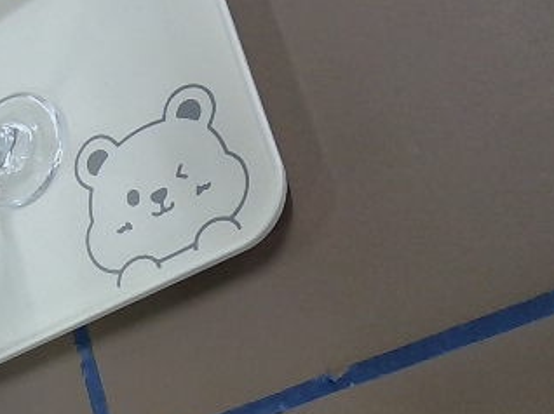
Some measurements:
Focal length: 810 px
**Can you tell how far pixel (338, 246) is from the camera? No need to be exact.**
~0.39 meters.

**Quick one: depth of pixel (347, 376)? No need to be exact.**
~0.37 meters.

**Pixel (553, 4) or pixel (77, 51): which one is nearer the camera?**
Pixel (553, 4).

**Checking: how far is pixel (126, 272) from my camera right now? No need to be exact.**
~0.43 meters.

